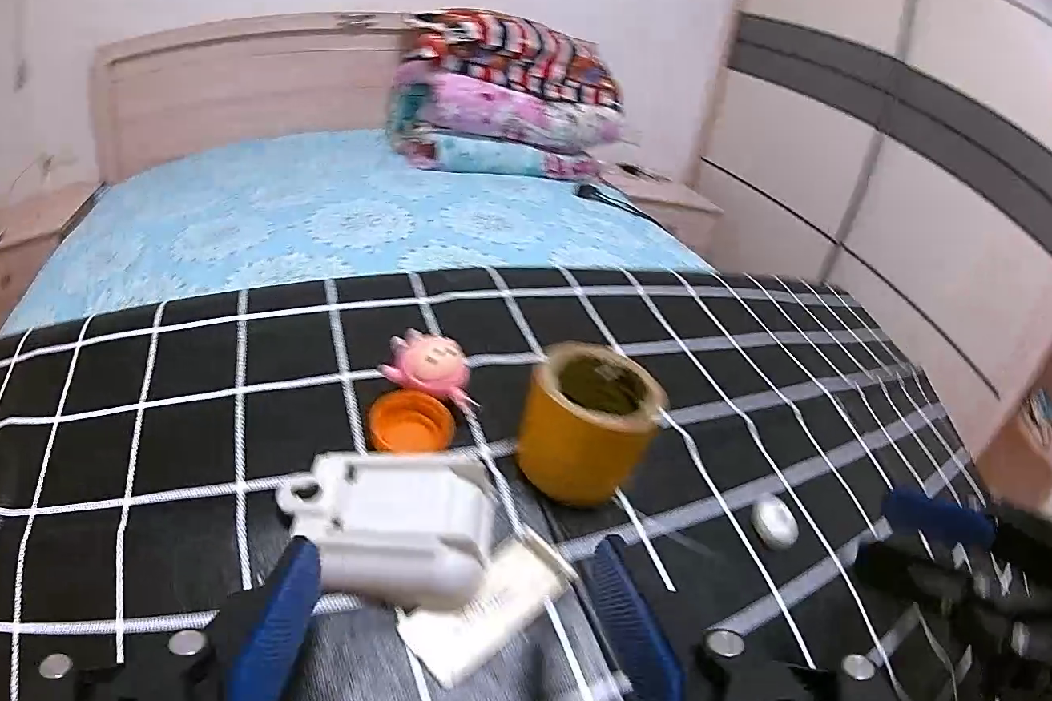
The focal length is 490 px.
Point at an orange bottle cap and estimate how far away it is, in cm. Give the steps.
Pixel: (411, 421)
Opposite edges: (365, 422), (454, 419)
Span in the image = sqrt((454 - 365)**2 + (422 - 419)**2) = 89 px
Actual span ~ 3.2 cm
Depth = focal length * actual span / span in the image = 490 * 3.2 / 89 = 17.6 cm
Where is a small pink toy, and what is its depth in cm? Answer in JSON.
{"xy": [431, 364], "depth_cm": 19.1}
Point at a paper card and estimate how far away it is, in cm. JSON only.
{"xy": [485, 607], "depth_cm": 14.2}
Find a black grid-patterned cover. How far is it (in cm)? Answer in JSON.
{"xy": [69, 451], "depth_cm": 15.5}
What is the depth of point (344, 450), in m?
0.178
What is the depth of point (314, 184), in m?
1.025
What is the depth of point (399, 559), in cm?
13.5
